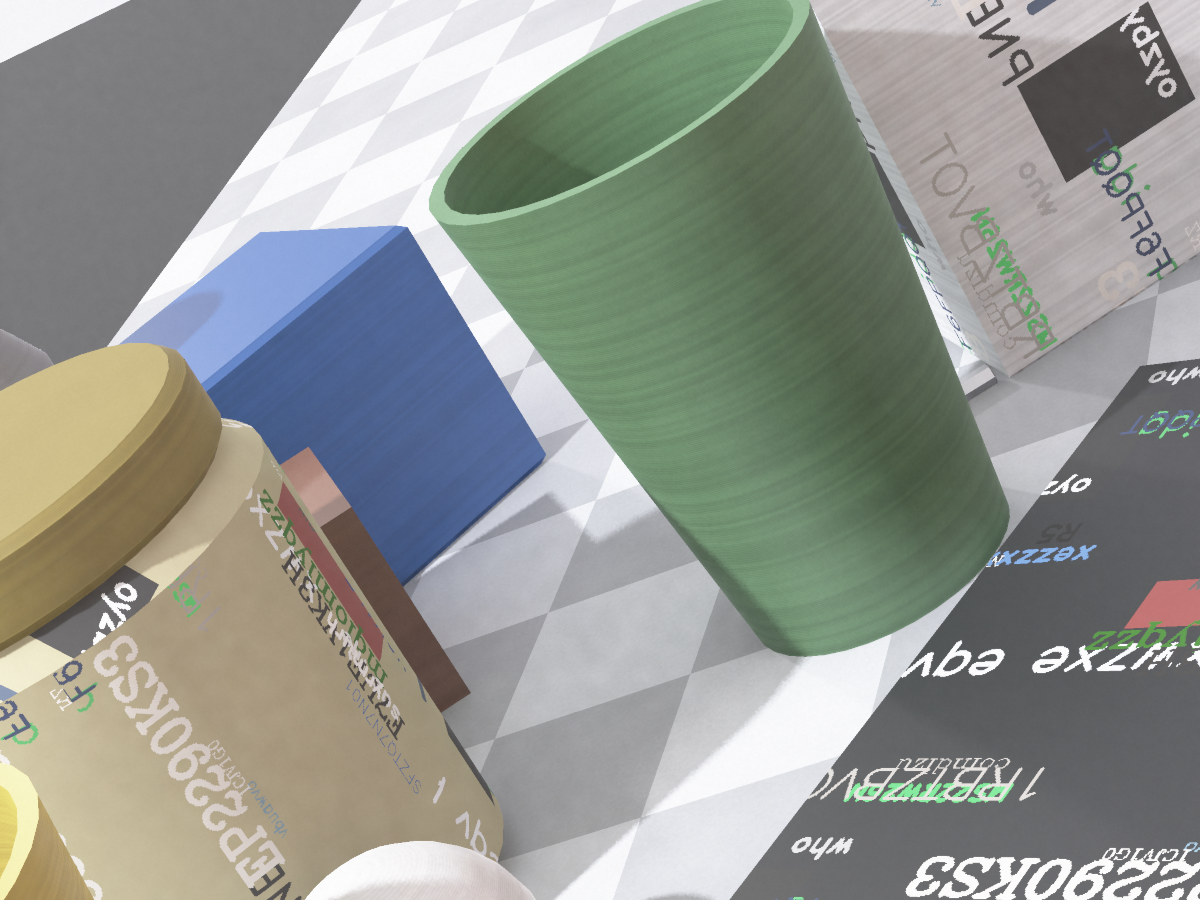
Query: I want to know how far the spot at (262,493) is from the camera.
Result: 0.484 m
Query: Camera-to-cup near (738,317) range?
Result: 0.489 m
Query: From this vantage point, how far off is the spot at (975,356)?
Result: 0.598 m
